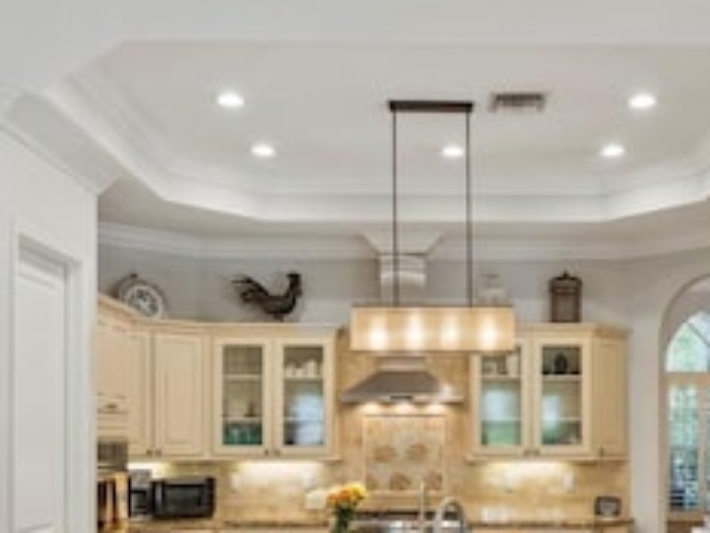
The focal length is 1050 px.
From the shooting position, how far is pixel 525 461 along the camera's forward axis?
7104mm

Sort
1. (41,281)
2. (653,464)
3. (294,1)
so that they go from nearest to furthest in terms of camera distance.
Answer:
(294,1) → (41,281) → (653,464)

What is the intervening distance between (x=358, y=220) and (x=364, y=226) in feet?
0.27

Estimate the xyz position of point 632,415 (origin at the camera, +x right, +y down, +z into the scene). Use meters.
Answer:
(1.93, 1.03, 7.06)

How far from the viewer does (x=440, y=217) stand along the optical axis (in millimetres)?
6852

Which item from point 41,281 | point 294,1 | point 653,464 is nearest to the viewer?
point 294,1

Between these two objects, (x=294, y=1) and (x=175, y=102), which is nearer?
(x=294, y=1)

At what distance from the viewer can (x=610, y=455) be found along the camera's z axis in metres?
6.96

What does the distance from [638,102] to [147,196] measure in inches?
110

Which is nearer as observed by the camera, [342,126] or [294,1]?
[294,1]

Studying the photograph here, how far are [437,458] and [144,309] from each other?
86.3 inches

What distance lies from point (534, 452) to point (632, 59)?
10.6ft

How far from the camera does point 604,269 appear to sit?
734cm

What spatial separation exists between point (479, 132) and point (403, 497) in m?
2.71

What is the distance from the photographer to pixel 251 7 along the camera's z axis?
3.56 m

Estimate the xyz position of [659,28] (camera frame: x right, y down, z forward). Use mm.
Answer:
(1045, -796, 3642)

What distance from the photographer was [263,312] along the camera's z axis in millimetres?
7338

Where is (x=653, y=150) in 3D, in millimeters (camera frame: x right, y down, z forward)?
(1685, -636, 5910)

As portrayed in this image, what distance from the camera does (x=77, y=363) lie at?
5.25 metres

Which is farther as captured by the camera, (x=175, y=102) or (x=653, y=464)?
(x=653, y=464)

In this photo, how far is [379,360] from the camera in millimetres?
7167

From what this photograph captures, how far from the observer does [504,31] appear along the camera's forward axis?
12.1 ft

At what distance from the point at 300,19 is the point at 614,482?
15.1 feet
